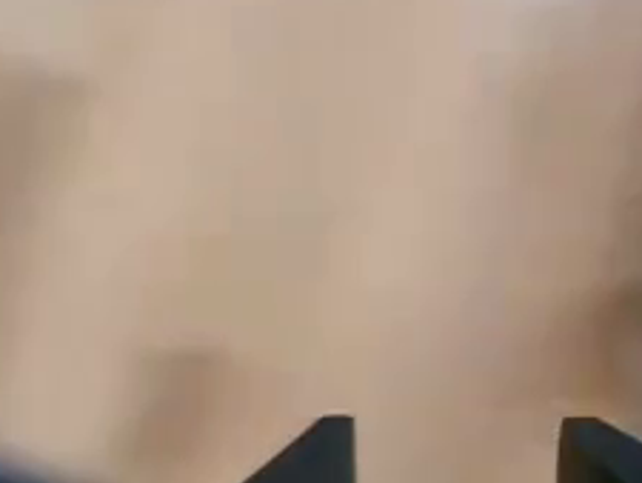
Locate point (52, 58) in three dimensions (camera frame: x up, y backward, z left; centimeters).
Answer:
(4.6, -24.4, 6.7)

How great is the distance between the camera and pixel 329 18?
0.25m

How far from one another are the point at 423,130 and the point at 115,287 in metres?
0.09

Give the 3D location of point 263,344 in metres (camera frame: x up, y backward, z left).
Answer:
(-0.026, -0.242, 0.014)

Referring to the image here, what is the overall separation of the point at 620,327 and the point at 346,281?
0.244 feet

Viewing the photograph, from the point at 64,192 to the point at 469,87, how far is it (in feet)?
0.35

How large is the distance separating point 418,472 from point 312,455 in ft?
0.51

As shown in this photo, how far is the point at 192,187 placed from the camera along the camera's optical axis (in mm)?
244

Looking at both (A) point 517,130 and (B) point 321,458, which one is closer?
(B) point 321,458

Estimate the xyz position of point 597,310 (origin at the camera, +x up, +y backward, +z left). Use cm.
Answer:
(-1.8, -24.5, -7.4)

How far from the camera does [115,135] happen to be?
243 mm

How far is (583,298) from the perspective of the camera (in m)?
0.24

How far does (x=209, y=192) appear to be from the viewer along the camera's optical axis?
0.800 feet

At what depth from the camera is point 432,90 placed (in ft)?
0.82

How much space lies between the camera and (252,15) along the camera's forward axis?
0.25 metres

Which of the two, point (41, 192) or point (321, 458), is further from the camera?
point (41, 192)

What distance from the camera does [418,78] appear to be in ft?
0.82

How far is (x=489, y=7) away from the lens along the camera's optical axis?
0.25 m

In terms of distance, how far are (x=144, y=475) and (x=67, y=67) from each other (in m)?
0.10

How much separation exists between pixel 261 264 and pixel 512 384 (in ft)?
0.24
